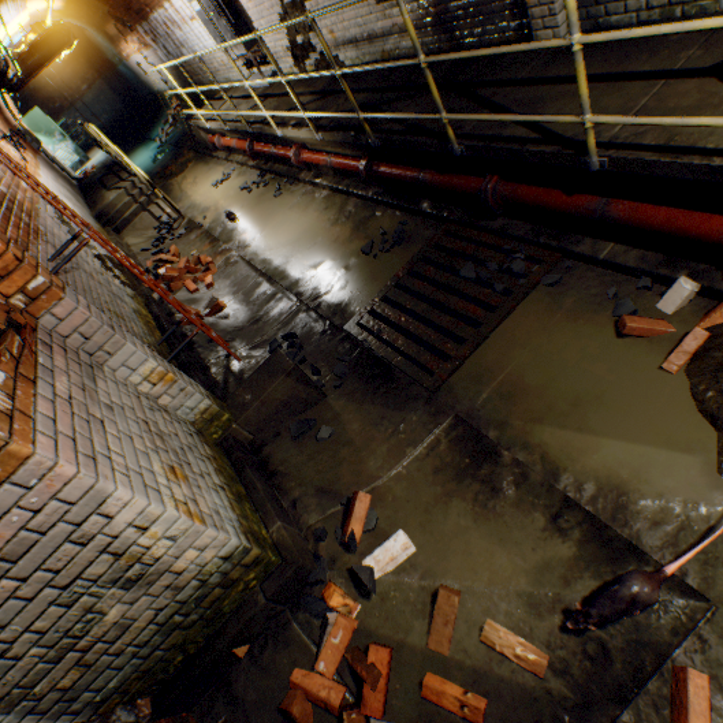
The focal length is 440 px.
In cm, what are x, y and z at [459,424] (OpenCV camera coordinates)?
(71, 46, 325)

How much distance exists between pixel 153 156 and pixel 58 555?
16.7 meters

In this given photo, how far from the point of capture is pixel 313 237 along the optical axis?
6.13m

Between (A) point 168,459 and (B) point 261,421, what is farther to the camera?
(B) point 261,421

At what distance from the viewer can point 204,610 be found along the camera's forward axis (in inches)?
96.2

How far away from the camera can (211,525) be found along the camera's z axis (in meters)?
2.23

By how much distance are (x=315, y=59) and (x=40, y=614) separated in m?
7.87

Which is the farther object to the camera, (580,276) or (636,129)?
(580,276)

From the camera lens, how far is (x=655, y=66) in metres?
3.09

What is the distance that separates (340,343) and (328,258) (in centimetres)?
170

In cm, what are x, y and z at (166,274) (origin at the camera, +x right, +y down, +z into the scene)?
(-312, -139, 675)

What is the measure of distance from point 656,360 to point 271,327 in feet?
12.0

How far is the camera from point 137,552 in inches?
78.7

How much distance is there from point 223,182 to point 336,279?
5869mm

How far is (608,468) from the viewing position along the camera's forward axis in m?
2.76

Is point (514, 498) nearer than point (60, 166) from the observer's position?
Yes

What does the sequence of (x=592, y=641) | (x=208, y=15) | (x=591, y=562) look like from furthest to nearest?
1. (x=208, y=15)
2. (x=591, y=562)
3. (x=592, y=641)

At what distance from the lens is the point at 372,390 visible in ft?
12.5

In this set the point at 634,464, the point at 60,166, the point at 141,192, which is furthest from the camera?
the point at 60,166

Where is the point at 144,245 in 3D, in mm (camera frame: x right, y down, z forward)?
(-4440, -2368, 8625)

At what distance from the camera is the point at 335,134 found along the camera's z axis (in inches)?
207

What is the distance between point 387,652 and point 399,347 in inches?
94.9

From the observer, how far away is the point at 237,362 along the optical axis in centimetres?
470
